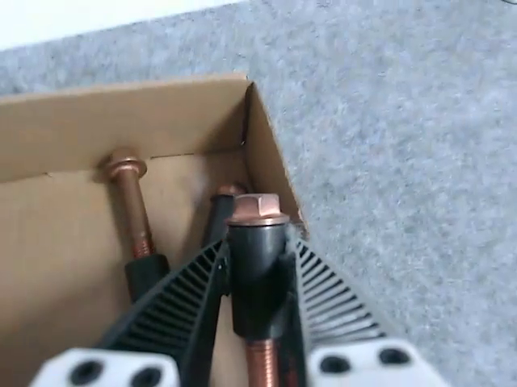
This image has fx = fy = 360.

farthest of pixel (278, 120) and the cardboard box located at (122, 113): Pixel (278, 120).
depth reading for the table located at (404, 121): 25 centimetres.
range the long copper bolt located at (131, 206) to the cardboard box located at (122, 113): 5 centimetres.
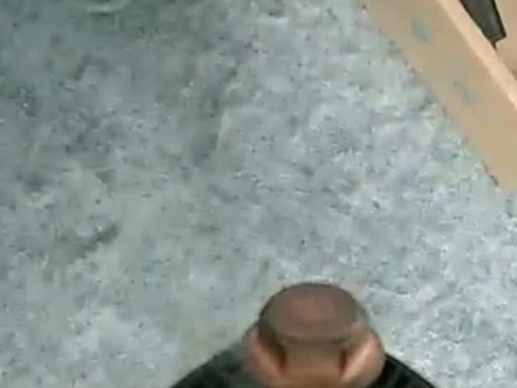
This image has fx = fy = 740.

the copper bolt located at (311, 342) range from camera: 11 centimetres.
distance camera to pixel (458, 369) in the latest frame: 26 centimetres.
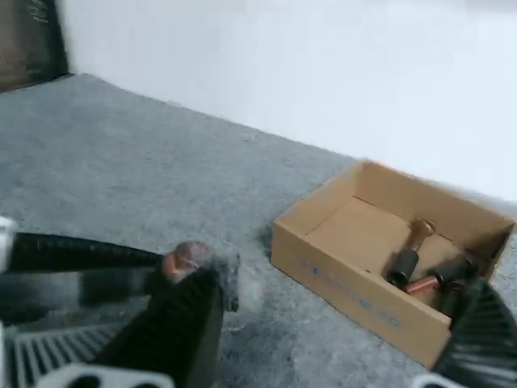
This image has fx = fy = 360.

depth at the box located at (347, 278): 27 centimetres.
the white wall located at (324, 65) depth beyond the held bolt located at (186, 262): 39 centimetres.
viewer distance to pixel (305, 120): 57 centimetres.
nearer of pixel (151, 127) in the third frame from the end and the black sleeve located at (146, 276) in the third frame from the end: The black sleeve located at (146, 276) in the third frame from the end.
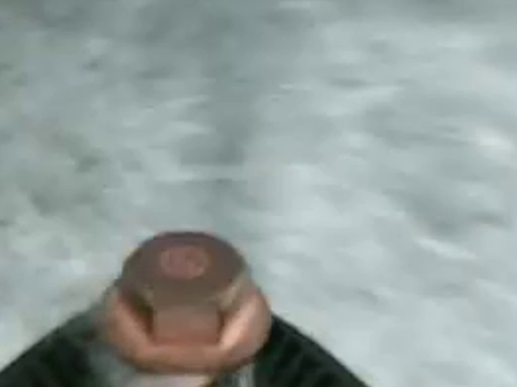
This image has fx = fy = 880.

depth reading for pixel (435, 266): 19 centimetres.
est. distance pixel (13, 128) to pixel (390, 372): 9 centimetres.
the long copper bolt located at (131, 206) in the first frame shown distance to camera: 18 centimetres.
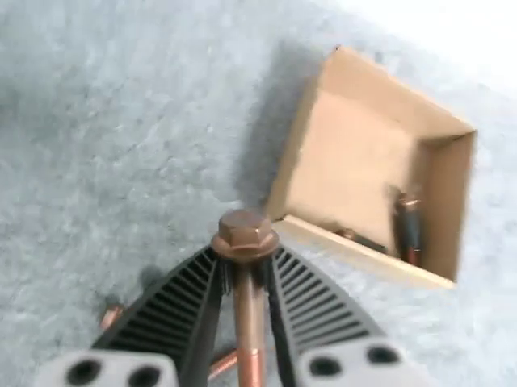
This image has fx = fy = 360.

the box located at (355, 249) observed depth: 26 centimetres.
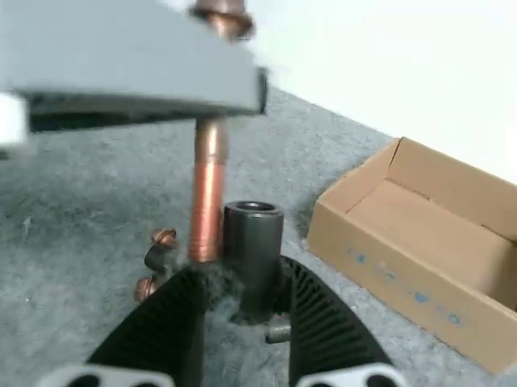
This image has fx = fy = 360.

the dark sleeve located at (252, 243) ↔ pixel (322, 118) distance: 43 centimetres.
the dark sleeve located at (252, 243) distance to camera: 11 centimetres.
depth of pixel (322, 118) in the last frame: 52 centimetres.
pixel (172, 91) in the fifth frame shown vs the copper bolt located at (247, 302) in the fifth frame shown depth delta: 17 centimetres.
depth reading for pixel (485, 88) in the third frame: 43 centimetres.
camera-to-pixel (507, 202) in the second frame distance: 26 centimetres.
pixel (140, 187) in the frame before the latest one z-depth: 26 centimetres.
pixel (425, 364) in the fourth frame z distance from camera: 20 centimetres.
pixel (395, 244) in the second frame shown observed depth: 25 centimetres.
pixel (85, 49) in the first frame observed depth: 25 centimetres.
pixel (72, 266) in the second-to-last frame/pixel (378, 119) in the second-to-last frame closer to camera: Pixel (72, 266) in the second-to-last frame.
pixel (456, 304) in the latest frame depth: 22 centimetres.
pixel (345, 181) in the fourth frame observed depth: 18 centimetres.
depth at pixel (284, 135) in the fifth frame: 31 centimetres.
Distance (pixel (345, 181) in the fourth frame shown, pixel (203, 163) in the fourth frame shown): 3 centimetres.
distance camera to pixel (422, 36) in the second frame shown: 24 centimetres.
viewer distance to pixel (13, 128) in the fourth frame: 16 centimetres.
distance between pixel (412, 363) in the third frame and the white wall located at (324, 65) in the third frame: 39 centimetres.
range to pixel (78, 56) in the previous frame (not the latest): 27 centimetres.
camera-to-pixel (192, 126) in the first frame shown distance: 19 centimetres.
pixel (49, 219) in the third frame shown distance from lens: 38 centimetres.
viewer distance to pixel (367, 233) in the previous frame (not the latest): 32 centimetres.
